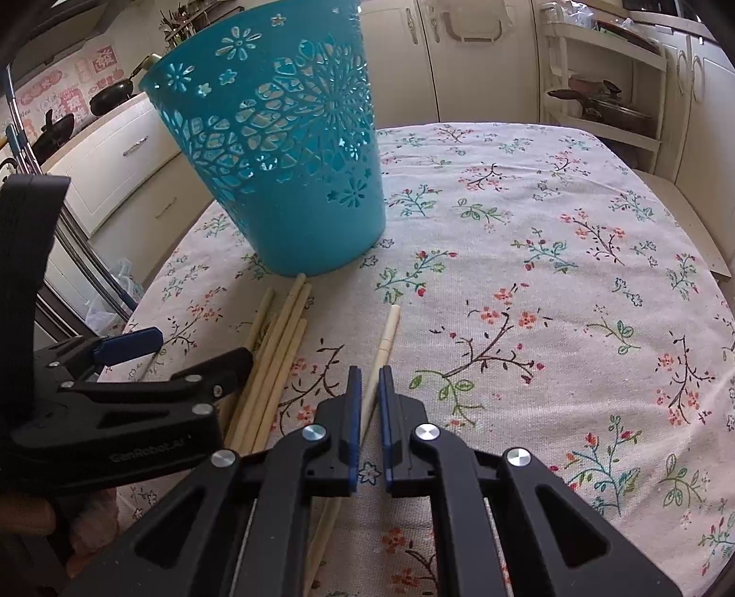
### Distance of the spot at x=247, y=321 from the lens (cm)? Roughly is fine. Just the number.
17

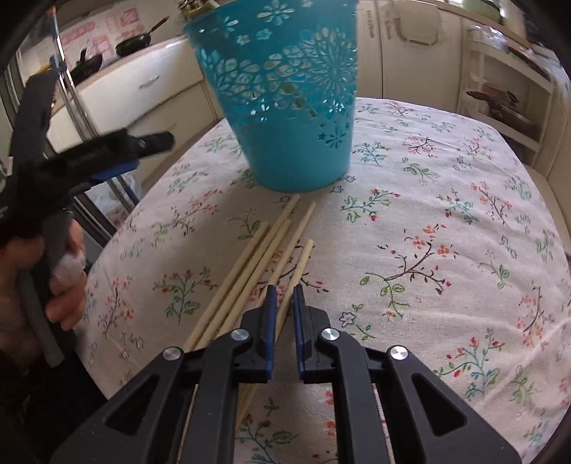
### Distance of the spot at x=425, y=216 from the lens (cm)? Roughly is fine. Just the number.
15

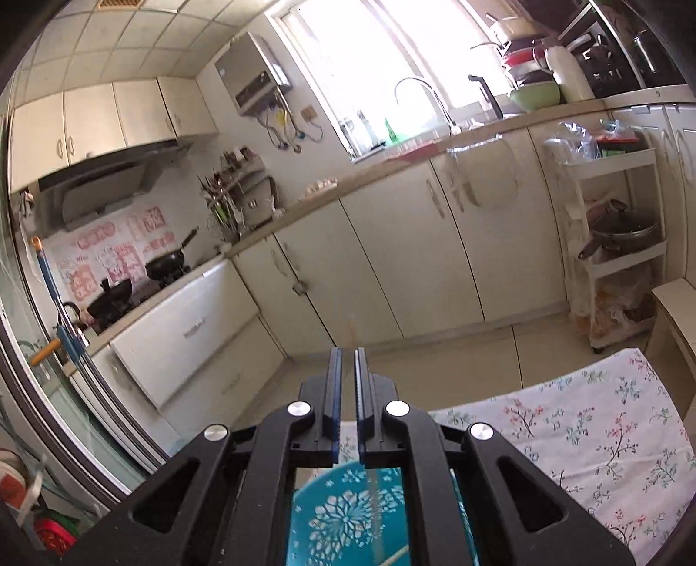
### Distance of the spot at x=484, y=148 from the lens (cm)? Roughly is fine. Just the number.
58

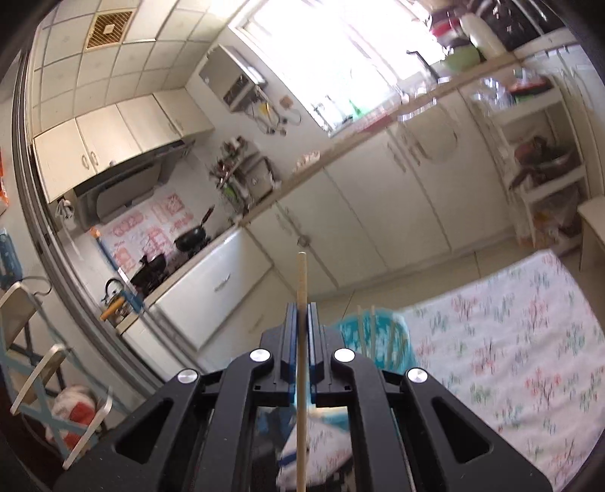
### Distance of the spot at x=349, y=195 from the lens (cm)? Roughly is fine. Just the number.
108

